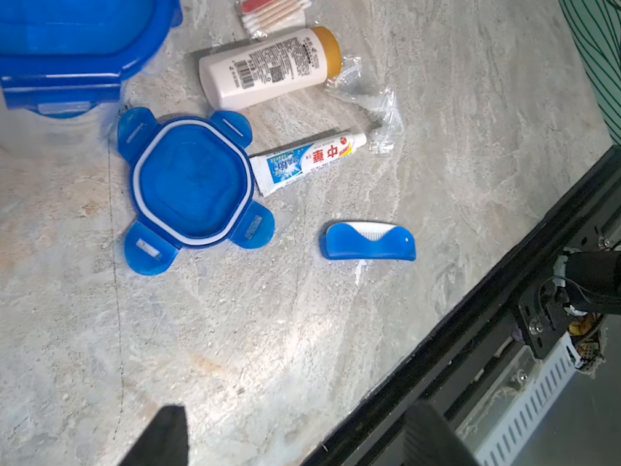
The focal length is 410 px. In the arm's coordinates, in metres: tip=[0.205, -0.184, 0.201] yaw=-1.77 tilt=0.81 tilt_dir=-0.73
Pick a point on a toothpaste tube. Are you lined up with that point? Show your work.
Toothpaste tube: pixel (284, 166)
Going straight down, the gripper lands at: (148, 328)
Offset right in the picture ≈ 0.093 m
Offset up in the picture ≈ 0.109 m
Picture right, in the arm's axes = (cos(yaw), sin(yaw)) = (cos(-1.77), sin(-1.77)) = (-0.198, -0.980)
Picture up, in the arm's axes = (-sin(yaw), cos(yaw)) = (0.980, -0.198)
Move = offset right × picture right + offset up × picture up = 0.093 × (-0.198, -0.980) + 0.109 × (0.980, -0.198) = (0.088, -0.113) m
New position = tip + move = (0.205, -0.184) + (0.088, -0.113) = (0.293, -0.297) m
Distance to move = √(0.088² + (-0.113)²) = 0.143 m
Lined up (within 0.02 m)? 0.143 ≥ 0.02, so no
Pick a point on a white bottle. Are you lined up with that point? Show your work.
White bottle: pixel (251, 74)
Going straight down, the gripper lands at: (148, 328)
Offset right in the picture ≈ 0.060 m
Offset up in the picture ≈ 0.169 m
Picture right, in the arm's axes = (cos(yaw), sin(yaw)) = (cos(-1.77), sin(-1.77)) = (-0.198, -0.980)
Picture up, in the arm's axes = (-sin(yaw), cos(yaw)) = (0.980, -0.198)
Move = offset right × picture right + offset up × picture up = 0.060 × (-0.198, -0.980) + 0.169 × (0.980, -0.198) = (0.154, -0.092) m
New position = tip + move = (0.205, -0.184) + (0.154, -0.092) = (0.359, -0.276) m
Distance to move = √(0.154² + (-0.092)²) = 0.179 m
Lined up (within 0.02 m)? 0.179 ≥ 0.02, so no
